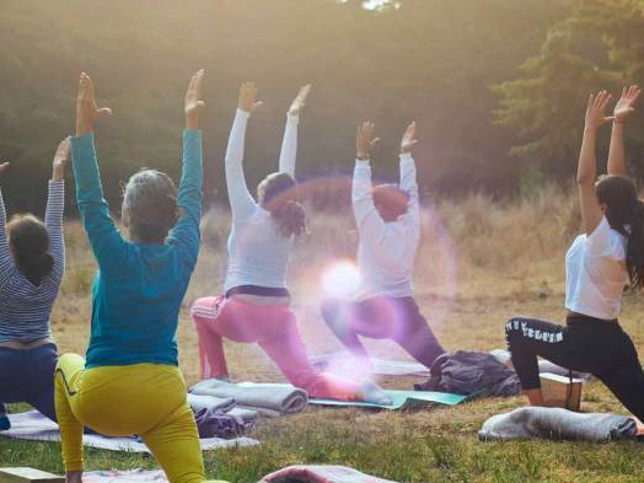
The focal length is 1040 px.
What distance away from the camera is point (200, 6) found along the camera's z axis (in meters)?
33.5

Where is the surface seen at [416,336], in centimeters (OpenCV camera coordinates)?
(61, 62, 680)

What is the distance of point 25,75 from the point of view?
28583mm

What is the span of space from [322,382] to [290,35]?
94.0 ft

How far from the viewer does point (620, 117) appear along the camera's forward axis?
4872 millimetres

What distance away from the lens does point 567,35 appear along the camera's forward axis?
22.7 metres

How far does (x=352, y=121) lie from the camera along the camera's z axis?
32.2 meters

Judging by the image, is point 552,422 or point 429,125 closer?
point 552,422

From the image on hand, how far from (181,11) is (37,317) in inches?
1145

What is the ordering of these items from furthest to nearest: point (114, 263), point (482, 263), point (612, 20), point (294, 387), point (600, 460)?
point (612, 20)
point (482, 263)
point (294, 387)
point (600, 460)
point (114, 263)

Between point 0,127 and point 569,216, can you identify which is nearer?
point 569,216

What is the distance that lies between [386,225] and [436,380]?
1.04 meters

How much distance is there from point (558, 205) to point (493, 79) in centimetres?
1630

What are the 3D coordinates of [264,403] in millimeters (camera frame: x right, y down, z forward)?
(-320, 907, 5794)

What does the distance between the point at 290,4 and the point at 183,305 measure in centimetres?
2429

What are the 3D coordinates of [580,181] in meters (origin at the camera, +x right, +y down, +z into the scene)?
(1.13, -0.26, 4.58)

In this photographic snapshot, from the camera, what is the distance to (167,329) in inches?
135

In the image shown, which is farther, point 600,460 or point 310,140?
point 310,140

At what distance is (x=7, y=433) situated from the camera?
16.7 ft

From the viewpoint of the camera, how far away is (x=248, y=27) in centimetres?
3357

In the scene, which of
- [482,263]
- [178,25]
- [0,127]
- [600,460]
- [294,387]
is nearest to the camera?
[600,460]

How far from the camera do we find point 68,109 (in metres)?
28.4

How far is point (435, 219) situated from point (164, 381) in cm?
1367
